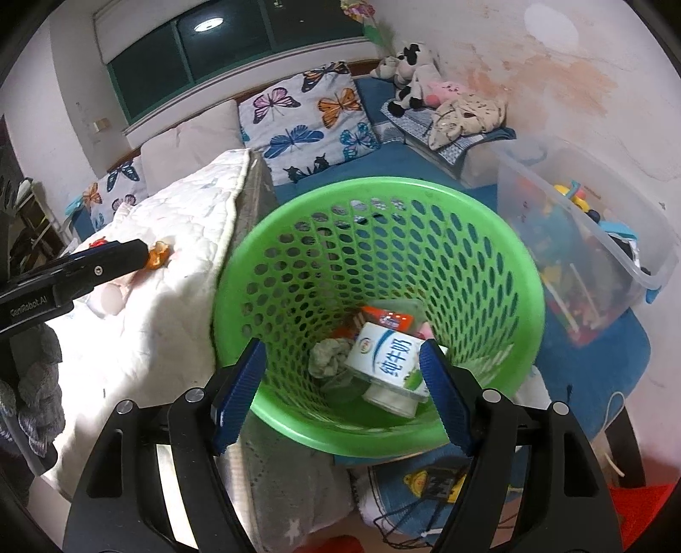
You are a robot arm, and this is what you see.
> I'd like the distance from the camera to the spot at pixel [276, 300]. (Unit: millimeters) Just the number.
270
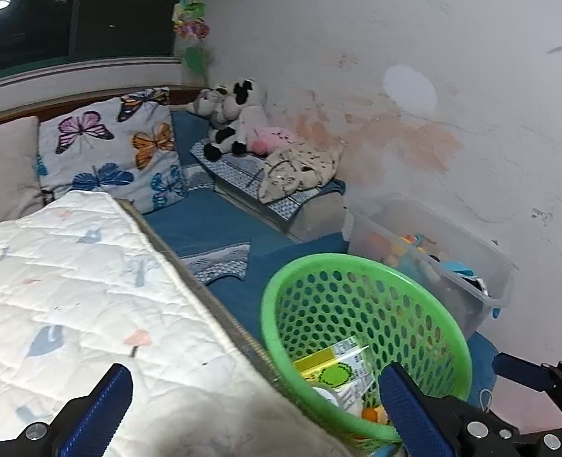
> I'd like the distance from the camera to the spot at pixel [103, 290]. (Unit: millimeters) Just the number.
298
